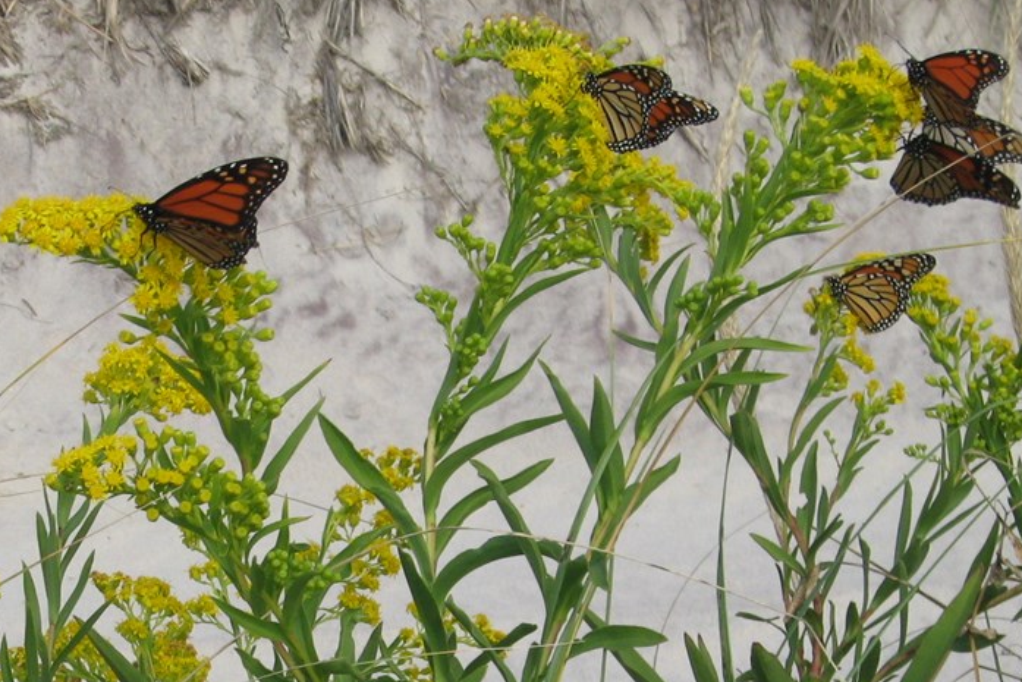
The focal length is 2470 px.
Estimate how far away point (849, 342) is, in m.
1.118
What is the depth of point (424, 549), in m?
1.002
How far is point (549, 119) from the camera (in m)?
0.994
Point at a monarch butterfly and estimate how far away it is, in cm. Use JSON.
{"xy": [216, 209], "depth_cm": 101.6}
